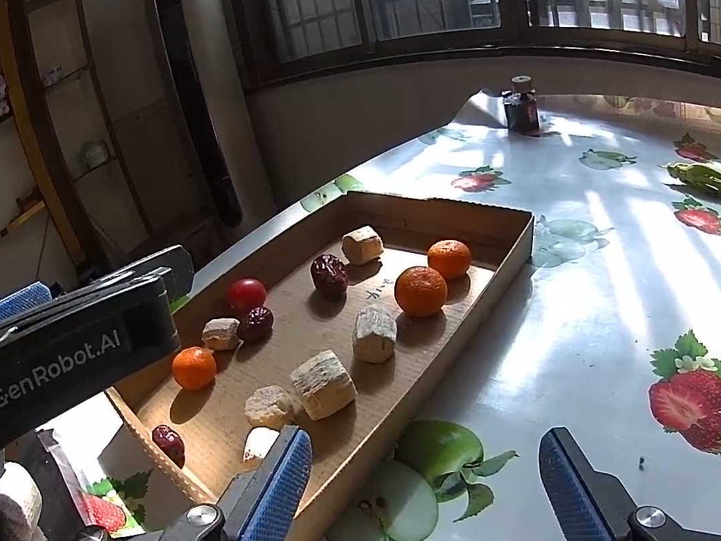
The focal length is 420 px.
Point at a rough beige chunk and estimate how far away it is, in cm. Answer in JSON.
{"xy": [322, 382], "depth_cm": 21.4}
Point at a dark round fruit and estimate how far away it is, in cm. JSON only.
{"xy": [254, 327], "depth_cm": 28.7}
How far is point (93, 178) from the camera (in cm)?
132.6
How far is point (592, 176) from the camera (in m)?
0.455
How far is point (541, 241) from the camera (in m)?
0.353
